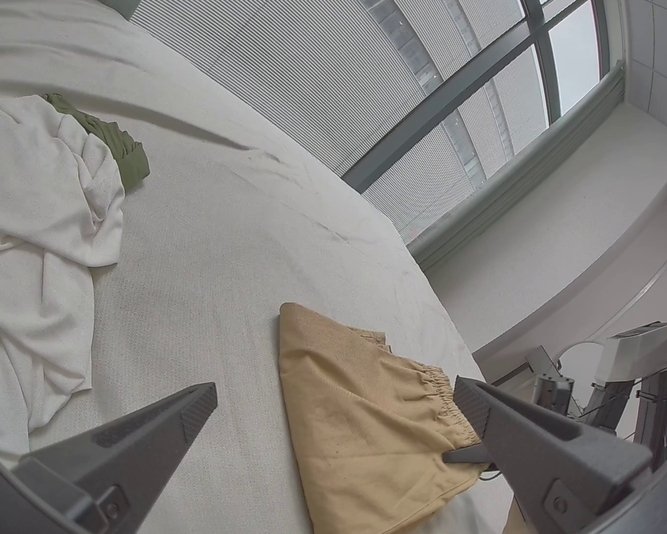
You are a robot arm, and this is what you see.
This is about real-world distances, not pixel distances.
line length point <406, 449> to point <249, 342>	19.6 cm
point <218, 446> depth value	15.5 cm
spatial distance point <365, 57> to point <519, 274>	173.8 cm
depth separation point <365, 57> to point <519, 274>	66.6 cm
